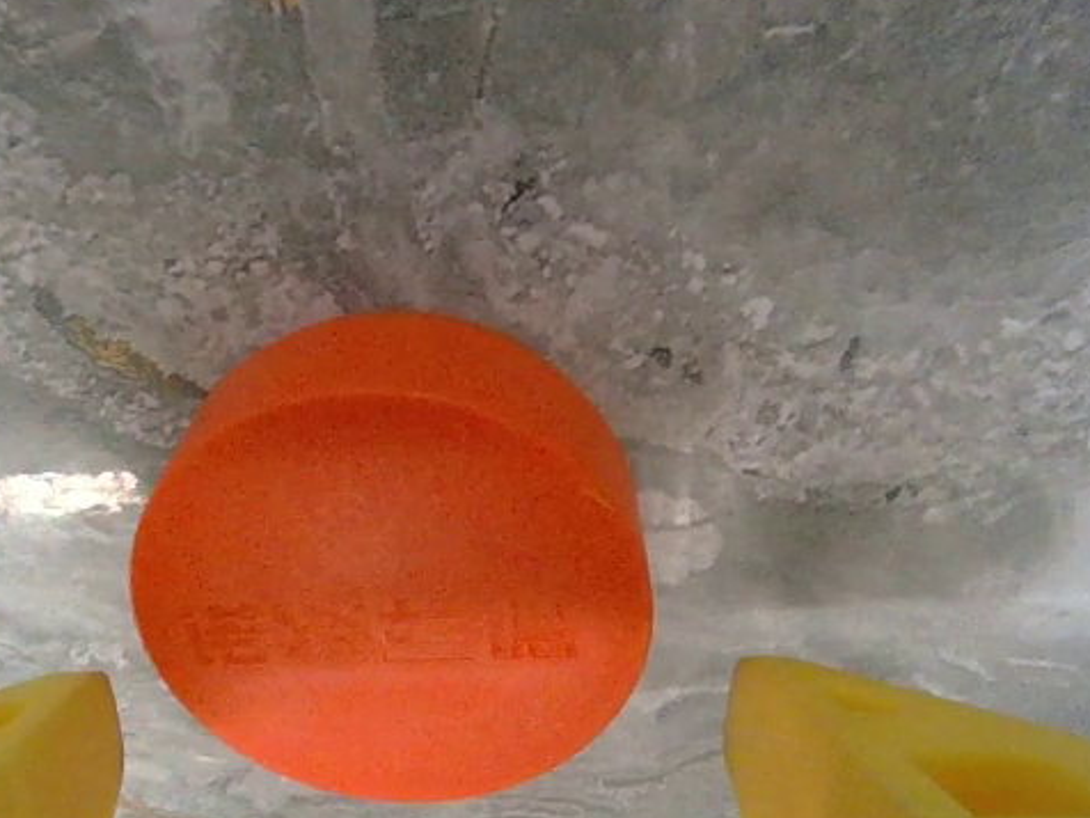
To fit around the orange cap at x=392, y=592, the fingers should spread 4.9 cm.
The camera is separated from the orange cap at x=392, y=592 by 8.6 cm.
